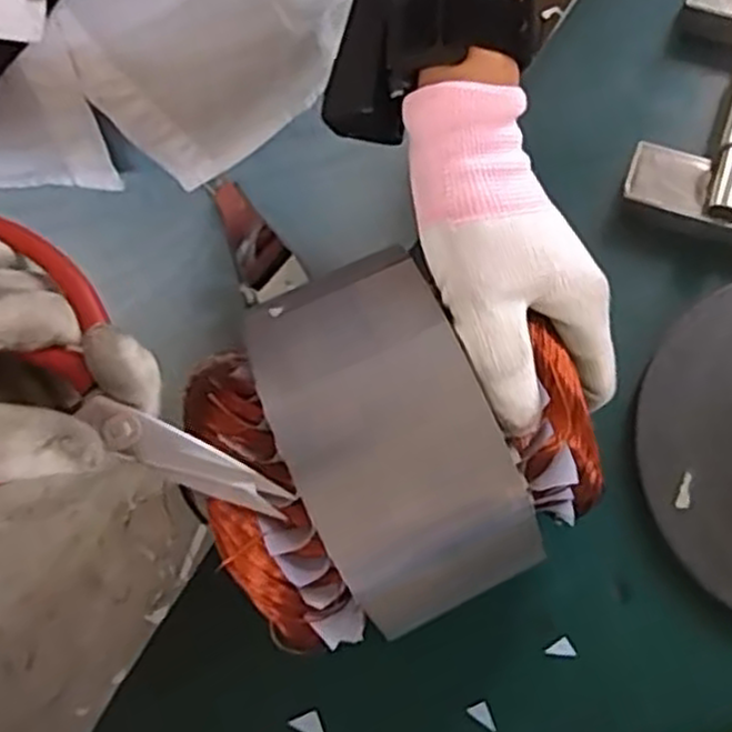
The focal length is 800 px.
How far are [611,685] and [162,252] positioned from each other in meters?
0.351

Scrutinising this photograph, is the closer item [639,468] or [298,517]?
[298,517]

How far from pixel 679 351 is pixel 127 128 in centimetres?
29.1

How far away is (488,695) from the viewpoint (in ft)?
1.282

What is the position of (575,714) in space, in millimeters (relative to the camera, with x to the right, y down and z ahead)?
(101, 167, 375)

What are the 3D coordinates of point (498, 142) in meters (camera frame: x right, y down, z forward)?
(0.052, -0.086, 0.303)

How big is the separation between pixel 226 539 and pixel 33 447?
0.239 feet

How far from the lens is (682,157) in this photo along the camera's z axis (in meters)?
0.428

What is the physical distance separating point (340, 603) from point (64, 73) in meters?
0.239

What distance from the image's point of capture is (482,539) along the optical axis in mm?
295

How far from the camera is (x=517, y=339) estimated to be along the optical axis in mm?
287

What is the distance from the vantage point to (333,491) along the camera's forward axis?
28.8 centimetres

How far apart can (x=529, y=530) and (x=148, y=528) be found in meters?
0.975

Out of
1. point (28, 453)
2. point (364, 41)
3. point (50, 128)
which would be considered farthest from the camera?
point (50, 128)

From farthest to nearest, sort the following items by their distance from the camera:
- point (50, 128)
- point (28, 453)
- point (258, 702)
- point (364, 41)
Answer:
point (258, 702) > point (50, 128) > point (364, 41) > point (28, 453)

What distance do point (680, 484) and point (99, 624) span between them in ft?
3.106

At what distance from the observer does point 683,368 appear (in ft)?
1.352

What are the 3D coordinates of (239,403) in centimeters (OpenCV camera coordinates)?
(-4.5, 1.4, 31.9)

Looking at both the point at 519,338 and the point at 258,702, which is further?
the point at 258,702

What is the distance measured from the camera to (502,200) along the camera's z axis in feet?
0.970

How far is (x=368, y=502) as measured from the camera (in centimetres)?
28.8

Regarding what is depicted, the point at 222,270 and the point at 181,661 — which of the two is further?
the point at 222,270

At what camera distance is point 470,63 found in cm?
29.5
